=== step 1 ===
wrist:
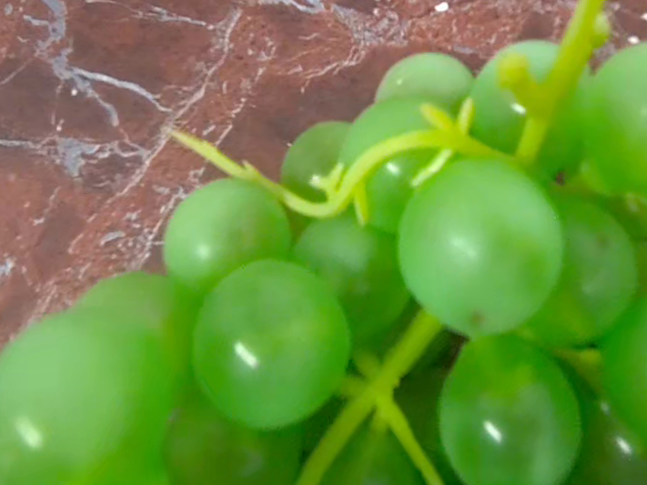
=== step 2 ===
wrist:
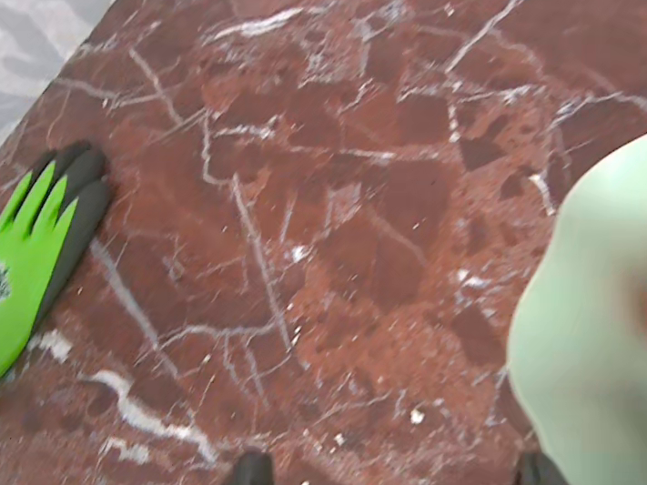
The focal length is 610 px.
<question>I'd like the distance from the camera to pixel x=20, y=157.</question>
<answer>23.1 in</answer>
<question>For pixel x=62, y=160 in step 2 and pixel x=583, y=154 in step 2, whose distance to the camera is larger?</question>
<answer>pixel x=62, y=160 in step 2</answer>
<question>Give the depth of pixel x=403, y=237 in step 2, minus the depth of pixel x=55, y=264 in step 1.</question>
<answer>9.0 in</answer>
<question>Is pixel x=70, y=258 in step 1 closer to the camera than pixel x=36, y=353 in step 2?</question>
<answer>yes</answer>
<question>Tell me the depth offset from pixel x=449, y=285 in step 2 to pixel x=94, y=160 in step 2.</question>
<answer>6.5 in</answer>
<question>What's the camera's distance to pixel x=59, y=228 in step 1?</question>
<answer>5.6 in</answer>
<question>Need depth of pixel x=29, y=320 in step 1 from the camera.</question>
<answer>5.5 in</answer>
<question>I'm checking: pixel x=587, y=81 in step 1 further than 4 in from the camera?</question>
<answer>no</answer>
